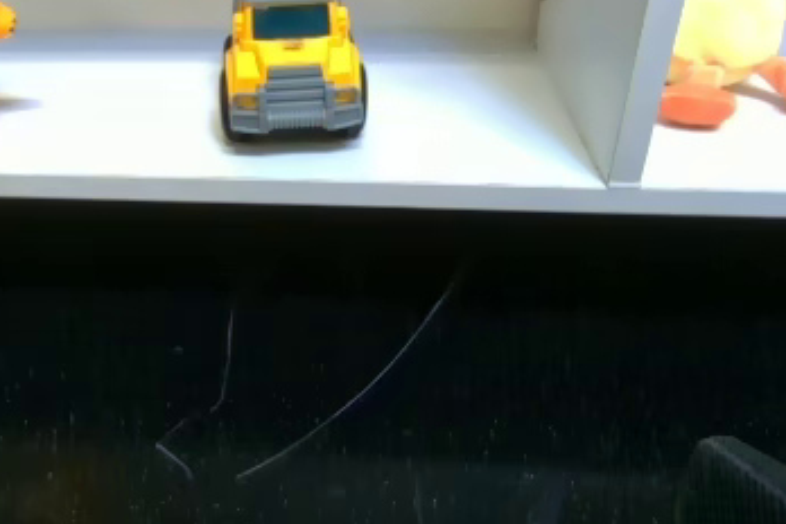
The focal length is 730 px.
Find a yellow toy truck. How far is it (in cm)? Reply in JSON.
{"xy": [292, 80], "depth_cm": 29.6}
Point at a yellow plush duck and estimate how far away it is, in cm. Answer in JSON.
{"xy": [739, 1], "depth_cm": 32.4}
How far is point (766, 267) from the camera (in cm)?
39.0
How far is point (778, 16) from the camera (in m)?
0.329
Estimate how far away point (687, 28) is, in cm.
32.9
